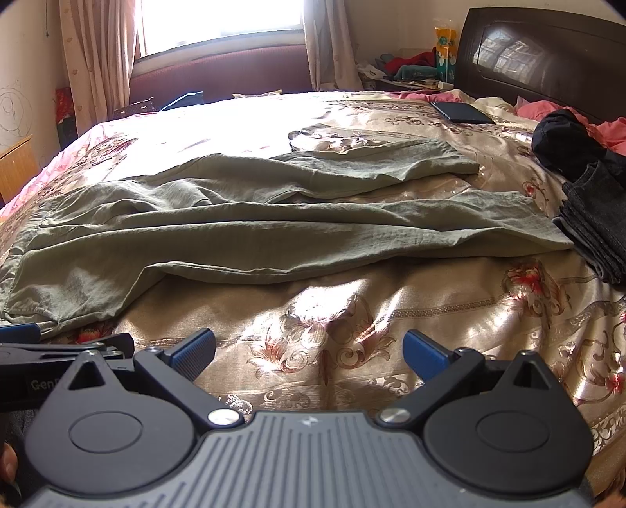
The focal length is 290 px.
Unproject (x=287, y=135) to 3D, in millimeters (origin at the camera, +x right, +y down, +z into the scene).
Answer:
(-42, -262, 559)

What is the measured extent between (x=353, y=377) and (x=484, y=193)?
0.310 meters

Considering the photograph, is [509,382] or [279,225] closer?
[509,382]

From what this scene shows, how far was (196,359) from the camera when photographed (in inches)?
4.35

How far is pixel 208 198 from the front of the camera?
32.2cm

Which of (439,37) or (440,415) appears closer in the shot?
(440,415)

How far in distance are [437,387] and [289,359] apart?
0.465 ft

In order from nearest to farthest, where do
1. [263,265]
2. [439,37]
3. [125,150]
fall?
[263,265] < [125,150] < [439,37]

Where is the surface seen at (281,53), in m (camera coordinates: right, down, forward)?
(-0.196, -1.528, 1.734)

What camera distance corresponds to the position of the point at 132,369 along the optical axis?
2.90 inches

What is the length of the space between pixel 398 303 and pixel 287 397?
11.5cm

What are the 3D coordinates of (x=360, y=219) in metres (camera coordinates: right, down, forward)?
(0.052, -0.042, 0.282)

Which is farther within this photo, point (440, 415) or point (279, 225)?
point (279, 225)

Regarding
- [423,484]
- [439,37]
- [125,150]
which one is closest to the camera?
[423,484]

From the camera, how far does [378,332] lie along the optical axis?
211 millimetres

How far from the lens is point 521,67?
774mm

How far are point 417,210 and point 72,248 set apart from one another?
0.384m

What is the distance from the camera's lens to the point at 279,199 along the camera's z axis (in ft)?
1.104

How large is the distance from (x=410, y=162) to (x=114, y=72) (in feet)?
7.603

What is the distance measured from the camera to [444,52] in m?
1.302

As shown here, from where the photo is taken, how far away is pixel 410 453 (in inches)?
1.73

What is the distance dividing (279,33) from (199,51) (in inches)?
24.82

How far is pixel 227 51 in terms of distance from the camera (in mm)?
1725
